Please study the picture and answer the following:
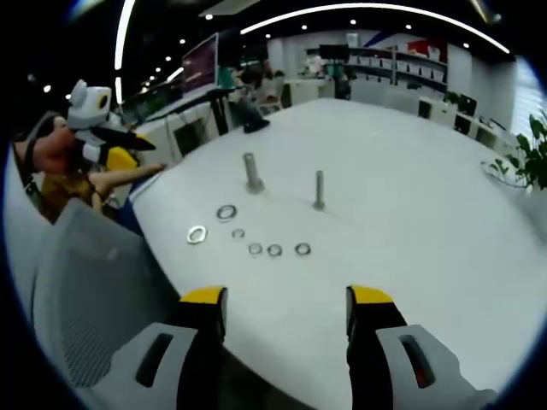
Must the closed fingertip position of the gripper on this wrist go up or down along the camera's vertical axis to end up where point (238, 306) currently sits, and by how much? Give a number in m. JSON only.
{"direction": "down", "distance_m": 0.043}

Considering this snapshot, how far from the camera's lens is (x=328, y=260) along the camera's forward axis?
0.200 meters

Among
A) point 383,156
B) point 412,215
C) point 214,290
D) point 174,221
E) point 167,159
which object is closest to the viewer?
point 214,290

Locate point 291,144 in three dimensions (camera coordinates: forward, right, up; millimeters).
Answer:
(449, 31, 166)

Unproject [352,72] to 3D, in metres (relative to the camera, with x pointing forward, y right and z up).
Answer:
(3.028, 1.659, 3.127)

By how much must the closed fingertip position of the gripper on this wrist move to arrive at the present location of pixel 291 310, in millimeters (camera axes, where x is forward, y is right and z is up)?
(37, 7, -41)

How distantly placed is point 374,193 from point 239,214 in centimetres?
22.3

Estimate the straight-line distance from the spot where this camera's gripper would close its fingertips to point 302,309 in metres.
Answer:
0.057

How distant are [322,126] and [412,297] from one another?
54.2cm

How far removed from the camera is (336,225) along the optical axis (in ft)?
0.773

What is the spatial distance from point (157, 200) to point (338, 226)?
14.90 inches

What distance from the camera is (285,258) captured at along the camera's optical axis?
0.690ft

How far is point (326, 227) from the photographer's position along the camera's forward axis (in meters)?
0.236

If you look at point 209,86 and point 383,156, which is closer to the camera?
point 383,156

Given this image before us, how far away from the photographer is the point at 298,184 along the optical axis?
0.315 meters

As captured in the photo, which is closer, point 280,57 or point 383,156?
point 383,156

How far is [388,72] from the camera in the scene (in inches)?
98.55

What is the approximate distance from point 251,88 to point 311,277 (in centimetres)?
229.5

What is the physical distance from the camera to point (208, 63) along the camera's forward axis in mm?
495

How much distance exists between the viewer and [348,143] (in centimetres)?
43.1

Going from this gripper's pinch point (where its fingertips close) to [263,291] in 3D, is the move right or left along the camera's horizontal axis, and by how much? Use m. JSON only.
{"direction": "left", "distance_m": 0.022}

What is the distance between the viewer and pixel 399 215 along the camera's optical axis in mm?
231

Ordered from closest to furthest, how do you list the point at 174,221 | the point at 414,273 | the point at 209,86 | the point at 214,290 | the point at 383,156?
the point at 214,290 → the point at 414,273 → the point at 174,221 → the point at 383,156 → the point at 209,86

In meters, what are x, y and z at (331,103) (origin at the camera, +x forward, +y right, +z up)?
(0.847, 0.280, 0.576)

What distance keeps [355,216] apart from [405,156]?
27.3 centimetres

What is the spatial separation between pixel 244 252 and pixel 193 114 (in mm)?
2036
